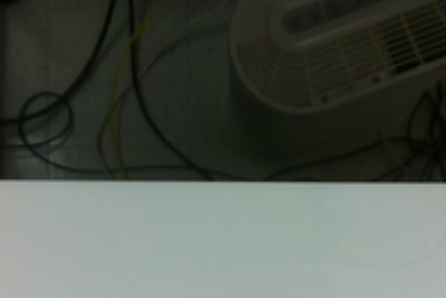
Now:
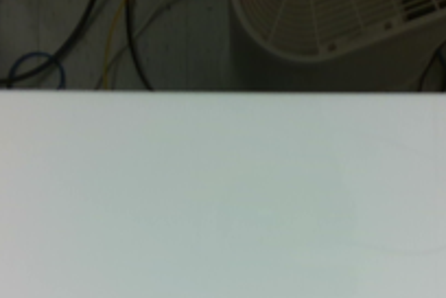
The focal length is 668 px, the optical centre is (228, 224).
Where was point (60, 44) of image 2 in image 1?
[68, 85]
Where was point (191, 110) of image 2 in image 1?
[199, 200]
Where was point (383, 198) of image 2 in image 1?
[362, 274]
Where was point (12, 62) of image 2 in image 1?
[22, 102]
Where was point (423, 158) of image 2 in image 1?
[395, 241]
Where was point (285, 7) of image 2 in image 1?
[281, 62]
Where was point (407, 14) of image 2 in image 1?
[394, 68]
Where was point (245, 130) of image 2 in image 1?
[246, 216]
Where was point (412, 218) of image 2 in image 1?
[386, 291]
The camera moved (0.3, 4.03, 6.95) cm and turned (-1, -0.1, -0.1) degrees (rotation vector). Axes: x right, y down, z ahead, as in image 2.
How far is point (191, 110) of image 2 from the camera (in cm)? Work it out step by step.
In image 1: (199, 200)
Lens distortion: small
Corrected for the turn = (199, 200) rotated by (1, 0.1, 0.1) degrees = (200, 188)
Disparity in y = 188 - 110 = 78 px
Pixels from centre = 188 - 224 = -36 px
Depth = (focal length · move down - pixels from centre · move ahead) / disparity = (668 · 4.03 - (-36) · 6.95) / 78 = (2692.04 - (-250.2)) / 78 = 2942.24 / 78 = 37.7 cm
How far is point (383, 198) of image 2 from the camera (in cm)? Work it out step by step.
In image 1: (362, 274)
Lens distortion: small
Corrected for the turn = (362, 274) rotated by (1, 0.1, 0.1) degrees = (363, 263)
Disparity in y = 263 - 198 = 65 px
Pixels from centre = 263 - 224 = 39 px
Depth = (focal length · move down - pixels from centre · move ahead) / disparity = (668 · 4.03 - 39 · 6.95) / 65 = (2692.04 - 271.05) / 65 = 2420.99 / 65 = 37.2 cm
